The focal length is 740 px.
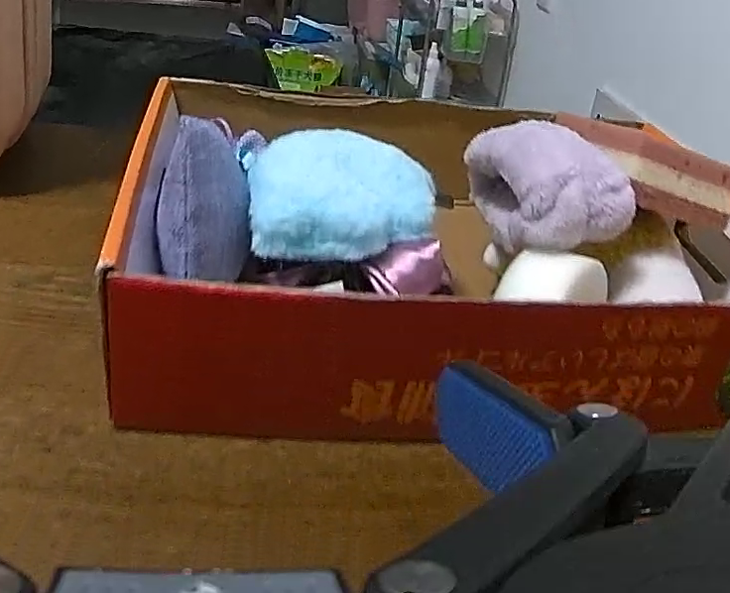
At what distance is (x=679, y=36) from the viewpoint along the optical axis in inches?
46.06

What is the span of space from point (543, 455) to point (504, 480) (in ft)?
0.047

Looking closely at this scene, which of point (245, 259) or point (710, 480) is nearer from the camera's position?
point (710, 480)

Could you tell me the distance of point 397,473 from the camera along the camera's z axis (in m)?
0.274

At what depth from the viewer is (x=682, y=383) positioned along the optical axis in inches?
11.65

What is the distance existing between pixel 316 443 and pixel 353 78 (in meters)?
2.401

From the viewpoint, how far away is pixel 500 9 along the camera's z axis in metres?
1.876

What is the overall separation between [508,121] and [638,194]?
15.4 centimetres

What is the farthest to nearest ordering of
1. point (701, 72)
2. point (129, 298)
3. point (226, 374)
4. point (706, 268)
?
1. point (701, 72)
2. point (706, 268)
3. point (226, 374)
4. point (129, 298)

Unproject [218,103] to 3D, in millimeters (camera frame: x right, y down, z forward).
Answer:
(-85, -114, 423)

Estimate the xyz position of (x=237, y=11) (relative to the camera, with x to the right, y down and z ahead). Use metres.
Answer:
(-0.740, -1.722, 4.219)

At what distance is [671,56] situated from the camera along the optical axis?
3.939ft

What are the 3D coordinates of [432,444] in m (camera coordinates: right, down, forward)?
(0.028, 0.058, 0.289)

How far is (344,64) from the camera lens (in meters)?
2.571

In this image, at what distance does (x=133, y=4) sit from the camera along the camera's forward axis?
418.5 centimetres

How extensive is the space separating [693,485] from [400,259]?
0.216 metres

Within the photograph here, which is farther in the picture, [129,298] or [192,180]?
[192,180]

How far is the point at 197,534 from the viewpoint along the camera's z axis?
233 mm

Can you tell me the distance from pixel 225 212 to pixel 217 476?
0.102 metres

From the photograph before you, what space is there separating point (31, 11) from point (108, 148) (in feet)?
0.388

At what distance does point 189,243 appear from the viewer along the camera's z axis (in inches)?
10.68

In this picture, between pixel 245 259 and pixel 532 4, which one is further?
pixel 532 4

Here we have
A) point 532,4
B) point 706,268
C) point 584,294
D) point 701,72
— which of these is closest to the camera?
point 584,294
